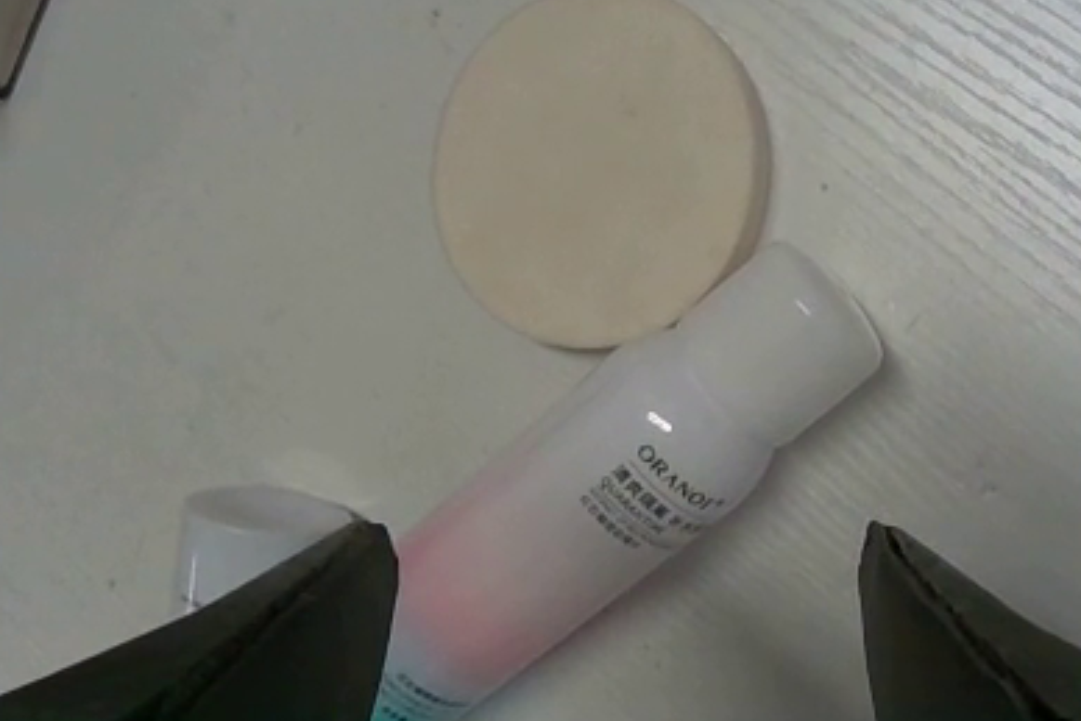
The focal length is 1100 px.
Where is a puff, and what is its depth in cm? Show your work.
Location: (603, 162)
Edge pixels: (470, 292), (723, 40)
Span in pixels = √((723 - 470)² + (292 - 40)²) = 357 px
Actual span ≈ 8.8 cm
Distance from the camera = focal length × actual span / span in pixels = 1100 × 8.8 / 357 = 27.1 cm
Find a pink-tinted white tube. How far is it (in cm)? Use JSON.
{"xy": [619, 496], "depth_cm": 23.4}
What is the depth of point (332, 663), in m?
0.125
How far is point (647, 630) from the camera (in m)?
0.280
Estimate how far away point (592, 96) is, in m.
0.262
